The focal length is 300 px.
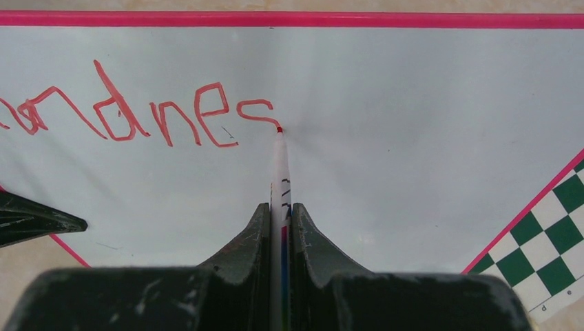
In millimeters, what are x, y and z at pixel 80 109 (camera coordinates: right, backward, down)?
(-123, -170, -34)

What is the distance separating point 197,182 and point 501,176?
0.725ft

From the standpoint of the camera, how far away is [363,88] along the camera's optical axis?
0.16 meters

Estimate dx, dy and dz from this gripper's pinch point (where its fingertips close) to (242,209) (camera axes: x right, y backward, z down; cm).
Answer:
(-3.7, -9.2, 1.3)

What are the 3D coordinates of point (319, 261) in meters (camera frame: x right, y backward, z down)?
(0.007, -0.077, 0.024)

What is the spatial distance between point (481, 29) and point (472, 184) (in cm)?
12.1

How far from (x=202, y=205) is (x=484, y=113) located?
0.677ft

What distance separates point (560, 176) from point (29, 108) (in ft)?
1.16

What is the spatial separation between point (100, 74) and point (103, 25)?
28 mm

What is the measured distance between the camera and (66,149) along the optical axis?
0.636ft

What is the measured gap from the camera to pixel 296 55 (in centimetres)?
14.8

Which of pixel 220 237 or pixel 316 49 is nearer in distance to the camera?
pixel 316 49

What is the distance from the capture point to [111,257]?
30.5 cm

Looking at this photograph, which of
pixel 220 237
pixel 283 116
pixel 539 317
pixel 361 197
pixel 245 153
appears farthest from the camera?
pixel 539 317

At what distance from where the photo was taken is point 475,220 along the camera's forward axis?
254 millimetres

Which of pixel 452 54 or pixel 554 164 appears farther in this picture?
pixel 554 164

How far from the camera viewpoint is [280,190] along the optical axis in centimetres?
14.5

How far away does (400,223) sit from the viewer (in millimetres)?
256

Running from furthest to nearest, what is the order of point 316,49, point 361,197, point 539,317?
point 539,317 → point 361,197 → point 316,49

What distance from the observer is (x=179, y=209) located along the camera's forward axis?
243mm

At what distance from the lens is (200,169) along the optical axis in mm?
207

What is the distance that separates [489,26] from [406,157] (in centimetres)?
8.7

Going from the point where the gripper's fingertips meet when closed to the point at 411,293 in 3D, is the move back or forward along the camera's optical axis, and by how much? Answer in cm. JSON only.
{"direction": "back", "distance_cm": 11.6}

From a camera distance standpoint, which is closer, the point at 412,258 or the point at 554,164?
the point at 554,164

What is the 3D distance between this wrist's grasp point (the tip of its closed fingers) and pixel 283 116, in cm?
5.7

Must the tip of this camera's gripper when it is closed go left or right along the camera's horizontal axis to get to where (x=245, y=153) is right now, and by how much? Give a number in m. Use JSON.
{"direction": "left", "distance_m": 0.027}

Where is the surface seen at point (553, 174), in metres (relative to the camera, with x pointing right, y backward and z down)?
(0.189, -0.213, 0.005)
